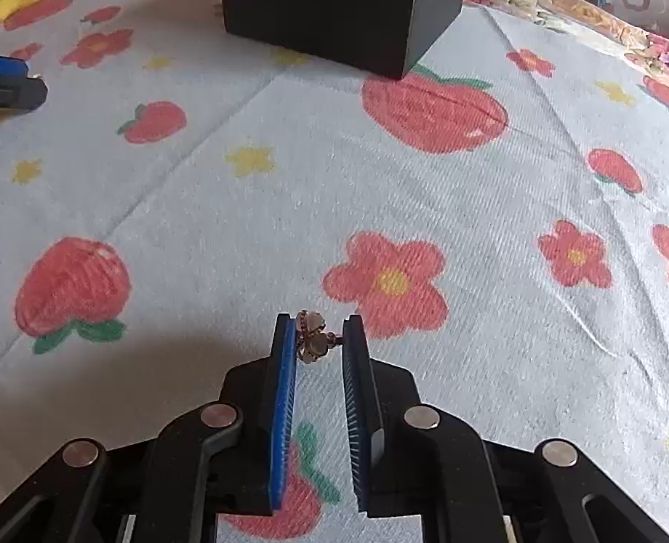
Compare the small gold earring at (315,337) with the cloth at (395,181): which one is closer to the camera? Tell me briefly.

the small gold earring

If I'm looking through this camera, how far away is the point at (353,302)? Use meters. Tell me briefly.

Around 0.152 m.

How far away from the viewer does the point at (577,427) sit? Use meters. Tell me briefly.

0.127 m or so.

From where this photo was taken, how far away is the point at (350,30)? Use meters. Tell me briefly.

Close to 0.217 m.

